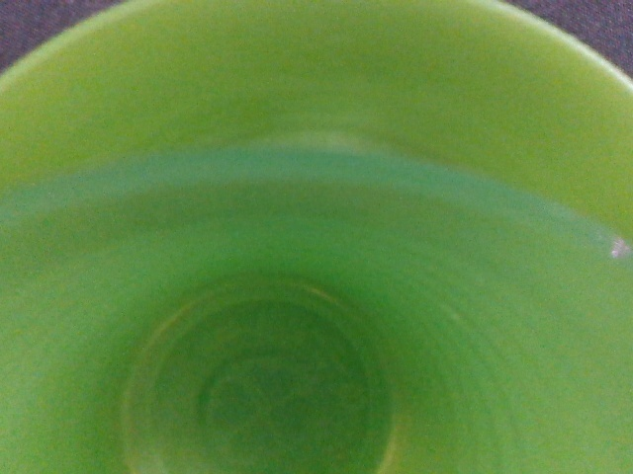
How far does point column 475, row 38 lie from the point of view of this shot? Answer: 0.078 metres.
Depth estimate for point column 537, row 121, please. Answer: 0.086 metres.
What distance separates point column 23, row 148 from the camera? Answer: 0.079 metres.
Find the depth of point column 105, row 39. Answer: 0.075 metres.
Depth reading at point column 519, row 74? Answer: 0.081 metres.
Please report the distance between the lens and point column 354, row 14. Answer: 0.078 metres.
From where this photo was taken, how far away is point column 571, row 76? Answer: 0.076 metres.
